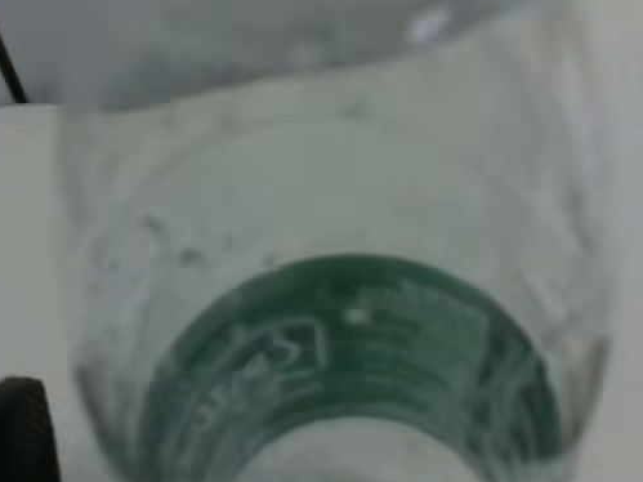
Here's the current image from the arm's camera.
| the spot at (13, 474) depth from viewpoint | 0.111 meters |
| the spot at (617, 10) depth from viewpoint | 0.300 meters |
| the spot at (639, 31) depth from viewpoint | 0.287 meters |
| the spot at (3, 67) depth from viewpoint | 0.259 meters |
